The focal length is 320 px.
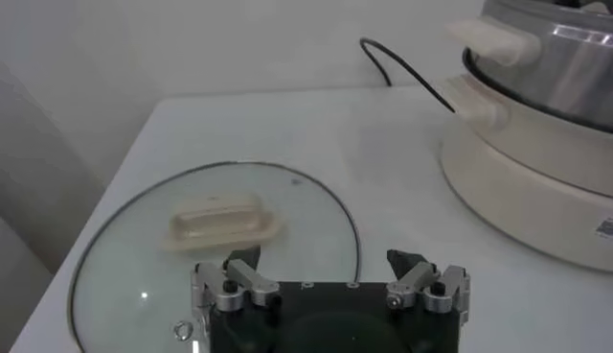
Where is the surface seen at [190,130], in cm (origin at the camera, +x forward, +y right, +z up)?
(52.0, -19.5, 7.8)

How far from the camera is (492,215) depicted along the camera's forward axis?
0.344 metres

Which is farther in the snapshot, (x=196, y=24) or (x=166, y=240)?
(x=196, y=24)

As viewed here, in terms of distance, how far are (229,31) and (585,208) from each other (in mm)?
552

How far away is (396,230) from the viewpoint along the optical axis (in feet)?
1.170

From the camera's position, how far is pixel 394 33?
1.907 ft

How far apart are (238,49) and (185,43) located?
3.62 inches

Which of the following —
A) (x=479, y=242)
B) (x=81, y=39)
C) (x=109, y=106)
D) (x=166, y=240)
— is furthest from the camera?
(x=109, y=106)

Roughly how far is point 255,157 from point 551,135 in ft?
1.136

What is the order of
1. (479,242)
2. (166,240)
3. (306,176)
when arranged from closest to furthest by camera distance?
(166,240) → (479,242) → (306,176)

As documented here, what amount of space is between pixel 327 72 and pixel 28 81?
545mm

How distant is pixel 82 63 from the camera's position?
55.6cm

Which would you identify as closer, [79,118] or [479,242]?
[479,242]

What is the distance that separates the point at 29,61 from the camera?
54.3 cm

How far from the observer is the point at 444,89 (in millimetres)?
340

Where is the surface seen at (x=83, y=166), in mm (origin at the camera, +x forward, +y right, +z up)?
(682, -490, 25)

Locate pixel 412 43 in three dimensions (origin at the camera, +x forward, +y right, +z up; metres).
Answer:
(0.599, 0.199, 0.256)

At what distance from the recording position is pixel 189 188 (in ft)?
1.318

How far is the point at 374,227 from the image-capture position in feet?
1.183

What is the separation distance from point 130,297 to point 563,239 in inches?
16.31

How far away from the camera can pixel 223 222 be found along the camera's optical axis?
307 mm

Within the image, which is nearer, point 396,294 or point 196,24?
point 396,294

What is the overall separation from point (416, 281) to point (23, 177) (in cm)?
85.4
